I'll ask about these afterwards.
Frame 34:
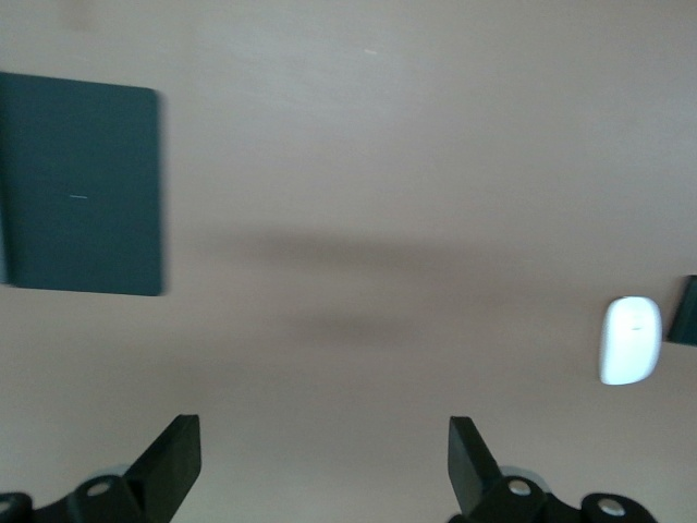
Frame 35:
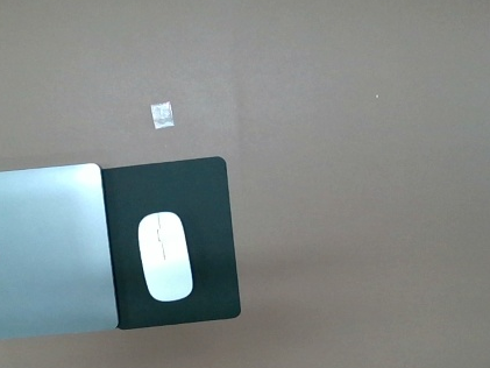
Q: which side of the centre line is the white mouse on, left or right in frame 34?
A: right
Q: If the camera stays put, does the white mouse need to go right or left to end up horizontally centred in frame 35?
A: right
